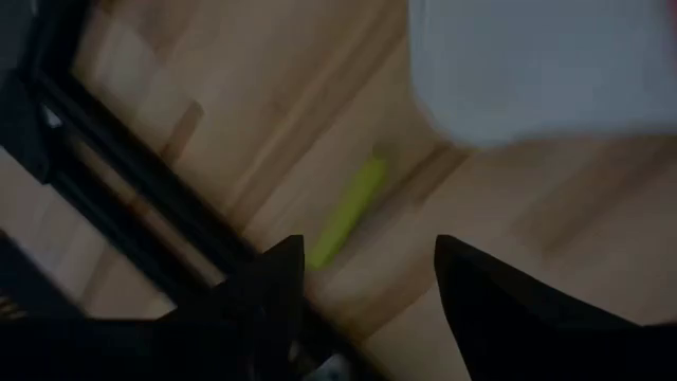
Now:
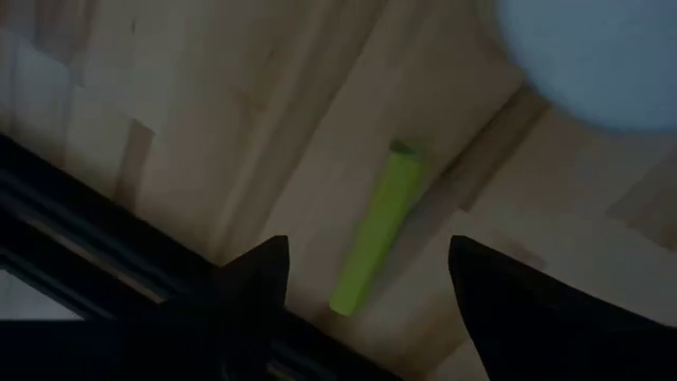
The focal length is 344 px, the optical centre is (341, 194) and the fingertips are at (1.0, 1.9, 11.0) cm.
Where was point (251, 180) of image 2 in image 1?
[267, 160]
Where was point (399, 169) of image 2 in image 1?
[372, 168]
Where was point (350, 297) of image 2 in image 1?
[322, 256]
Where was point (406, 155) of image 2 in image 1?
[379, 159]
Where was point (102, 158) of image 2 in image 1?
[160, 124]
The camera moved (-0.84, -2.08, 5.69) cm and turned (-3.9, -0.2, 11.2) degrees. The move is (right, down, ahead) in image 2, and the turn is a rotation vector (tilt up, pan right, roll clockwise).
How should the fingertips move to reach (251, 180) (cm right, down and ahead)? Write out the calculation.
Same point in image 1: (267, 160)
Lens distortion: small
With the camera's turn undone = (267, 160) rotated by (3.9, 0.2, -11.2) degrees = (260, 151)
Disparity in y = 151 - 180 = -29 px
Pixels from centre = 151 - 194 = -43 px
Depth = (focal length × move down - pixels from centre × move ahead) / disparity = (344 × (-2.08) - (-43) × 5.69) / (-29) = (-715.52 - (-244.67)) / (-29) = -470.85 / (-29) = 16.2 cm
Right of the camera = (x - centre x) × depth / focal length = (251 - 341) × 16.2 / 344 = -4.2 cm
Down from the camera = (y - centre y) × depth / focal length = (180 - 194) × 16.2 / 344 = -0.7 cm
From the fingertips = (right, down, depth) - fingertips = (-4.2, -0.7, 16.2) - (1.0, 1.9, 11.0) = (-5.2, -2.6, 5.2) cm
Would the fingertips close on that exact spot? no
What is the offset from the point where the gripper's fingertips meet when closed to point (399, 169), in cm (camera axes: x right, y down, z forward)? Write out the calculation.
Same point in image 1: (372, 168)
Lens distortion: small
With the camera's turn undone = (372, 168) rotated by (3.9, 0.2, -11.2) degrees = (365, 139)
Disparity in x = 365 - 399 = -34 px
Pixels from centre = 365 - 341 = 24 px
Depth = (focal length × move right - pixels from centre × move ahead) / disparity = (344 × (-0.84) - 24 × 5.69) / (-34) = (-288.96 - 136.56) / (-34) = -425.52 / (-34) = 12.5 cm
Right of the camera = (x - centre x) × depth / focal length = (399 - 341) × 12.5 / 344 = 2.1 cm
Down from the camera = (y - centre y) × depth / focal length = (169 - 194) × 12.5 / 344 = -0.9 cm
From the fingertips = (right, down, depth) - fingertips = (2.1, -0.9, 12.5) - (1.0, 1.9, 11.0) = (1.1, -2.8, 1.5) cm
Would the fingertips close on that exact spot? no
